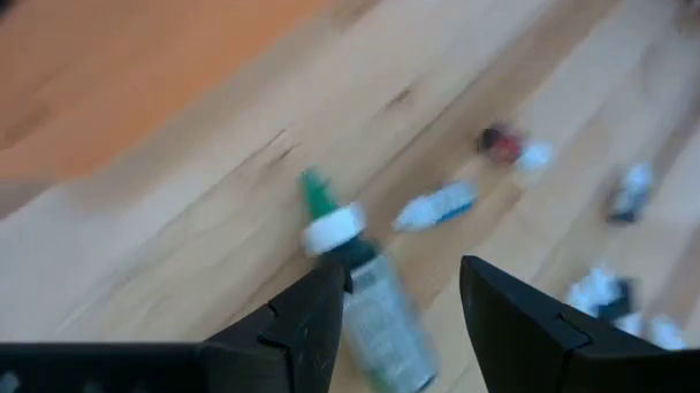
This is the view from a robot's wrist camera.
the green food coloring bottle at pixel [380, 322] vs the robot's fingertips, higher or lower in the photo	lower
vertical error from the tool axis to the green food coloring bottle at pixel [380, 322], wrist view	53 millimeters down
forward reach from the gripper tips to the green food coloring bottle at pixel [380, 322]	49 millimeters
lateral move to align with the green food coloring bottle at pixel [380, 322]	6 millimeters to the left
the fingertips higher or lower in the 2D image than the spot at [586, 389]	higher
